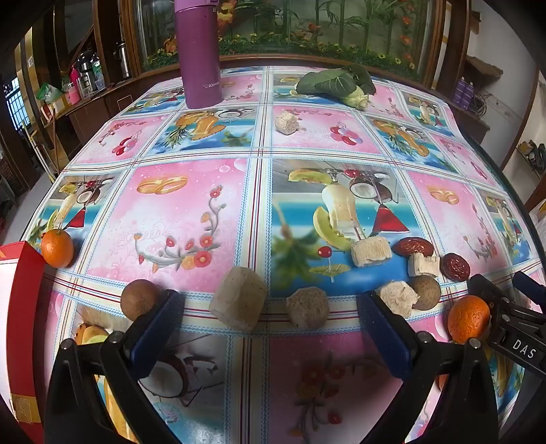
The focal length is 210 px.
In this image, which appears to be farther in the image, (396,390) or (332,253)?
(332,253)

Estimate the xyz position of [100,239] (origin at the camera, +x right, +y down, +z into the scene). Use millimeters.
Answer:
(-142, 7, 133)

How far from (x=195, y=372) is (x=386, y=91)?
0.52m

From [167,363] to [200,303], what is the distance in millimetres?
41

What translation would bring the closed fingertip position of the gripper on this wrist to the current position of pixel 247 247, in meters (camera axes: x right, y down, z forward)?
(-0.014, -0.024, 0.002)

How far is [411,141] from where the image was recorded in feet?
0.77

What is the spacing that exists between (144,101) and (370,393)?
1.725 ft

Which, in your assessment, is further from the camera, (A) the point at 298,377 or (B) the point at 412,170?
(B) the point at 412,170

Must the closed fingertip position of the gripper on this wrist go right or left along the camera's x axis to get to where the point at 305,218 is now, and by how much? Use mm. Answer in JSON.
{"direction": "right", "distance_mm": 24}

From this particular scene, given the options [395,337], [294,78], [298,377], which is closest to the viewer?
[395,337]

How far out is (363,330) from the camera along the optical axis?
10.0 centimetres

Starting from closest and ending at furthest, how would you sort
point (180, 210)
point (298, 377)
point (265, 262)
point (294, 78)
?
point (298, 377) < point (265, 262) < point (180, 210) < point (294, 78)

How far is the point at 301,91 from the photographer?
30.5cm

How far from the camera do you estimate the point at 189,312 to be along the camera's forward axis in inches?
4.18

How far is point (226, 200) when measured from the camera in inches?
6.12

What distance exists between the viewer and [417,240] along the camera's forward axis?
117 mm

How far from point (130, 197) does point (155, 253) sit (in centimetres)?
7.5

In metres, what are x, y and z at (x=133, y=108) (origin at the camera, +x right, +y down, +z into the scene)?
(-0.267, -0.237, 0.293)

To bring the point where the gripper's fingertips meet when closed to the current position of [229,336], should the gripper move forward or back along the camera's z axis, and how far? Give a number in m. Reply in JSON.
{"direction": "back", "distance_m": 0.031}

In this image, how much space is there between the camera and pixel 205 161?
18.6cm

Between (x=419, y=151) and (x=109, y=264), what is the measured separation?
36.3 centimetres

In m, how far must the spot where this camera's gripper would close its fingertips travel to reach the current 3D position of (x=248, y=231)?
0.04

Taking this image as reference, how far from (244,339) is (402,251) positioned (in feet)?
0.37

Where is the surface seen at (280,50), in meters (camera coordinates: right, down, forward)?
(0.049, -0.967, 0.821)

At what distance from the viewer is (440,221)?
0.15 m

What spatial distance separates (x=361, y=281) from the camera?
0.12 m

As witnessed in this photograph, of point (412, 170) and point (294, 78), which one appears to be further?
point (294, 78)
